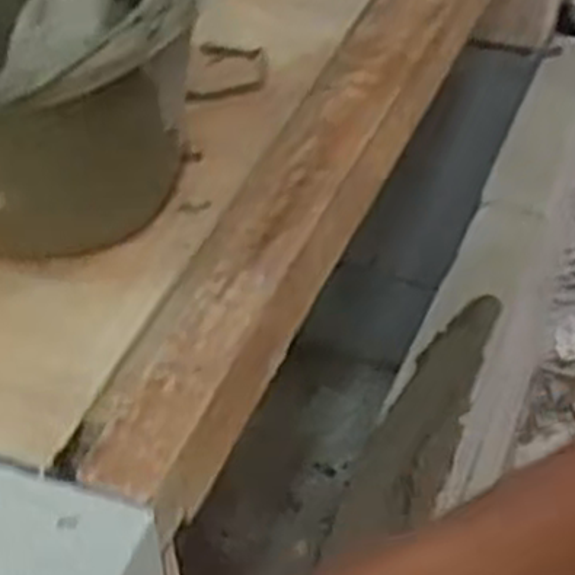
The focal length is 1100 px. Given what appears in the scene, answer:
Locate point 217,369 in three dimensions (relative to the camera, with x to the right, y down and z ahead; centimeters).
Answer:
(-3.9, 4.5, 60.9)

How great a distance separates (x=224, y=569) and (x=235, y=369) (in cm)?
104.4

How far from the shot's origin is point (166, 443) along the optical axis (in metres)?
0.574

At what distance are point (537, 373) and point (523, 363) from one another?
0.029 meters

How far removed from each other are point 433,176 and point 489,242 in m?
0.410

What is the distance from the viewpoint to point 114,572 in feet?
1.686

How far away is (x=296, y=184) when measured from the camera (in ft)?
2.416

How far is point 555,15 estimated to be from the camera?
58.44 inches

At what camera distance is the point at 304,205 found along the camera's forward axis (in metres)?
0.716

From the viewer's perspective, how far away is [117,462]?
55.8 centimetres

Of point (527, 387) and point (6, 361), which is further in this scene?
point (527, 387)

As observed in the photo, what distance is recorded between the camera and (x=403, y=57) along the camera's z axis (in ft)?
2.774

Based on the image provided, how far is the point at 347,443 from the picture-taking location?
1.684 m

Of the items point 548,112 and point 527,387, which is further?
point 527,387

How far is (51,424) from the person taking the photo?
569mm

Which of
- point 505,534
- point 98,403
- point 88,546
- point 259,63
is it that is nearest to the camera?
point 505,534

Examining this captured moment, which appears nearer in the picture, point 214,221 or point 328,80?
point 214,221

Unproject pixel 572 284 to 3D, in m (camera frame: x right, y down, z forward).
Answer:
(0.500, -0.003, 1.975)

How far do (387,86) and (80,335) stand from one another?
0.325 metres

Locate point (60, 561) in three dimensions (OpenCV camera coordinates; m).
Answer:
(-0.110, 0.133, 0.520)

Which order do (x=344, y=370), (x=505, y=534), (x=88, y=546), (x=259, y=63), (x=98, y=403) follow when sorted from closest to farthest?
1. (x=505, y=534)
2. (x=88, y=546)
3. (x=98, y=403)
4. (x=259, y=63)
5. (x=344, y=370)

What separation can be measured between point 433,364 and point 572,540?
611 millimetres

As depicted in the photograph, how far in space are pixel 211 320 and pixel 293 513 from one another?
1.058 meters
